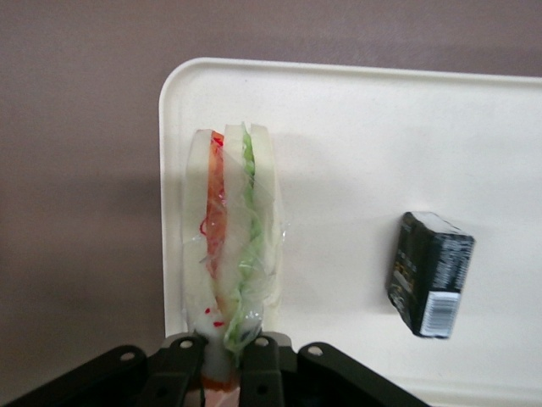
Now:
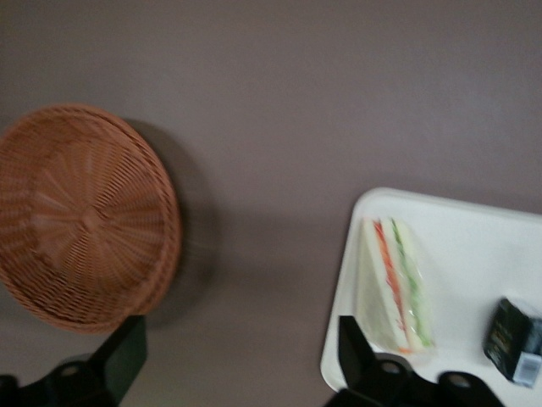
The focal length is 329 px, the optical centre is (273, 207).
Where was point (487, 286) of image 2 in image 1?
[382, 199]
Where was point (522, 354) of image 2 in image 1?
[431, 292]
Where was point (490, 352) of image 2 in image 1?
[394, 296]
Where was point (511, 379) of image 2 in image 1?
[418, 332]
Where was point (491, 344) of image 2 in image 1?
[394, 285]
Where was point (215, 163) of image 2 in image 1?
out of view
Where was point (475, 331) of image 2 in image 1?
[373, 269]
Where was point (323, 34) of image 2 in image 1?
out of view
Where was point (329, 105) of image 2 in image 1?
out of view
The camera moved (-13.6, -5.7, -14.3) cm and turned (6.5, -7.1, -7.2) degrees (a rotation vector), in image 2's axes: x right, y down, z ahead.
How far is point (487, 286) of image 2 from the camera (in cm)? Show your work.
Same point in image 1: (382, 199)
Lens distortion: small
Corrected for the turn = (382, 199) rotated by (-6.5, 7.1, 7.2) degrees = (428, 254)
Shift in x = 428 - 487 = -59 px
Pixels from centre = 428 - 273 = 155 px
Depth = (focal length · move right - pixels from centre · move ahead) / shift = (329 · (-13.6) - 155 · (-14.3)) / (-59) = (-4474.4 - (-2216.5)) / (-59) = -2257.9 / (-59) = 38.3 cm
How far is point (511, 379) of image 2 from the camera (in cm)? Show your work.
Same point in image 1: (418, 332)
Lens distortion: small
Corrected for the turn = (418, 332) rotated by (-6.5, 7.1, 7.2) degrees = (458, 409)
Shift in x = 458 - 511 = -53 px
Pixels from centre = 458 - 273 = 185 px
Depth = (focal length · move right - pixels from centre · move ahead) / shift = (329 · (-13.6) - 185 · (-14.3)) / (-53) = (-4474.4 - (-2645.5)) / (-53) = -1828.9 / (-53) = 34.5 cm
